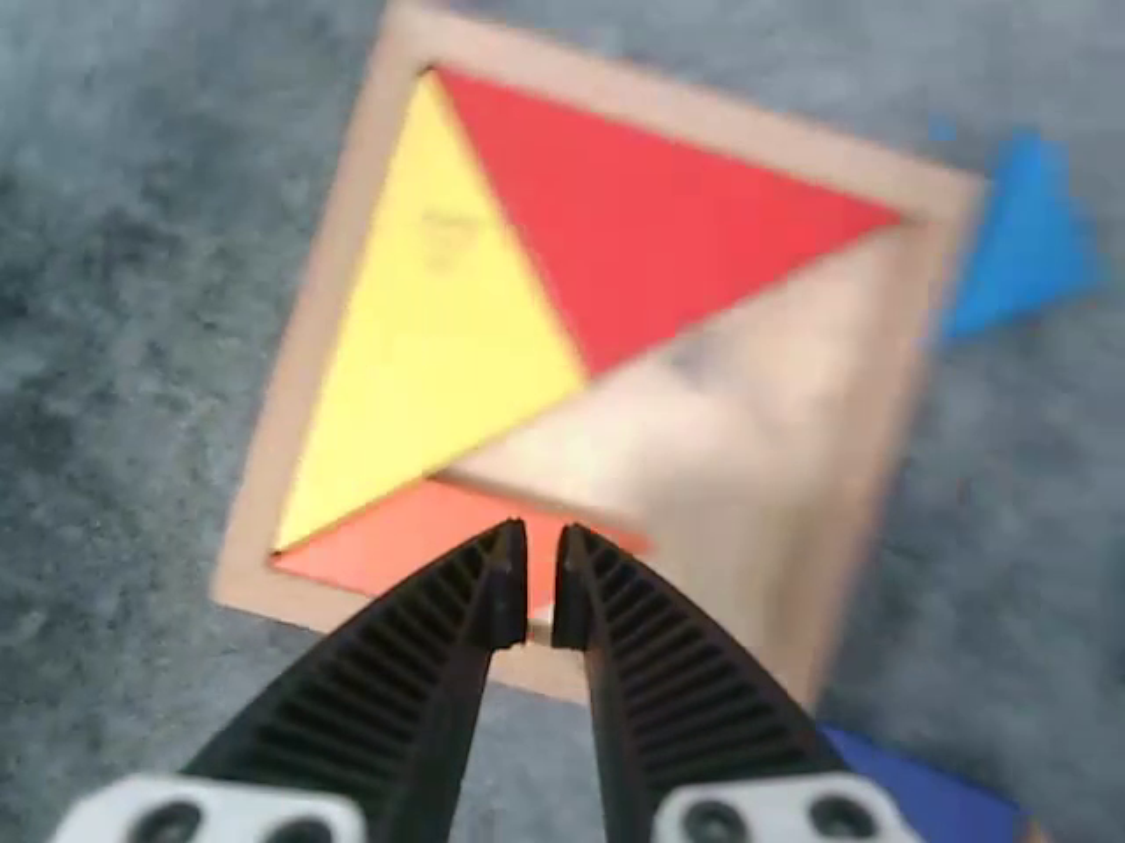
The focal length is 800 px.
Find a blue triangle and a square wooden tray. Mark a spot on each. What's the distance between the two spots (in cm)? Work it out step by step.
Blue triangle: pixel (1020, 230), depth: about 15.6 cm
Square wooden tray: pixel (326, 308), depth: about 15.6 cm
Gap across the image: about 13.6 cm
Depth gap = 15.6 - 15.6 = 0.0 cm
Distance = sqrt(gap across the image^2 + depth gap^2) = sqrt(13.6^2 + 0.0^2) = 13.6 cm
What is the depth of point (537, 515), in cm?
16.1
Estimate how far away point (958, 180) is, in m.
0.155
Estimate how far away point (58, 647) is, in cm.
16.7
